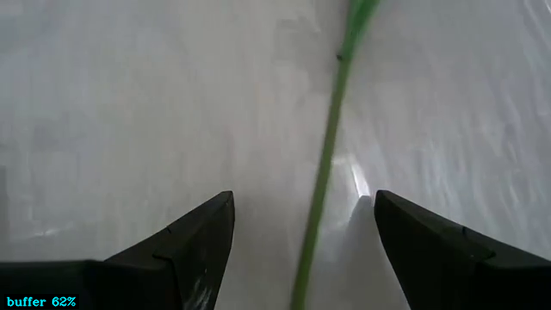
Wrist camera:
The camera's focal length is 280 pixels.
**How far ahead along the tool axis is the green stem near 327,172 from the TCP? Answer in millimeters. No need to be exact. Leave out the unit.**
16

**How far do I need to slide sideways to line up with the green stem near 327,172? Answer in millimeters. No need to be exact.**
right: 11

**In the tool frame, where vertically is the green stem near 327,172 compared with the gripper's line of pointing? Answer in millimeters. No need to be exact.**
up: 6

